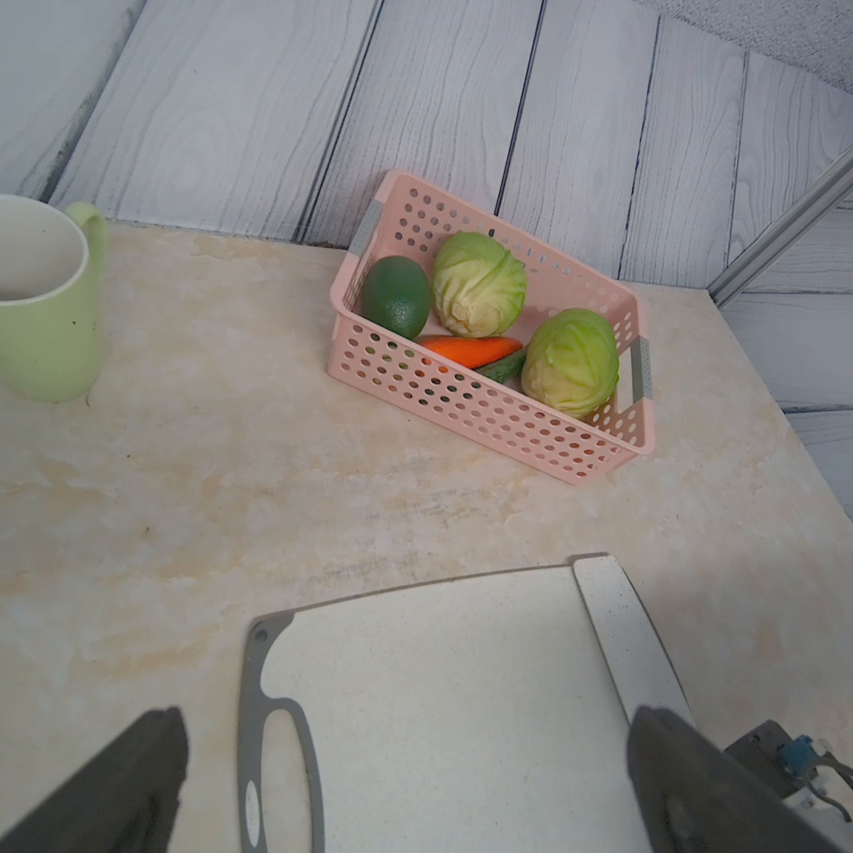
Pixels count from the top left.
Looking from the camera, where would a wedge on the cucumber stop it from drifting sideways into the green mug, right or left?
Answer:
Left
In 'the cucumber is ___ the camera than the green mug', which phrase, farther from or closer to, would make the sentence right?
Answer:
Farther from
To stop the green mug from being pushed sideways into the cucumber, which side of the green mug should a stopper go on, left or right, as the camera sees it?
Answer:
Right
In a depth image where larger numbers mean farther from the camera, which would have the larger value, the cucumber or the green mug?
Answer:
The cucumber
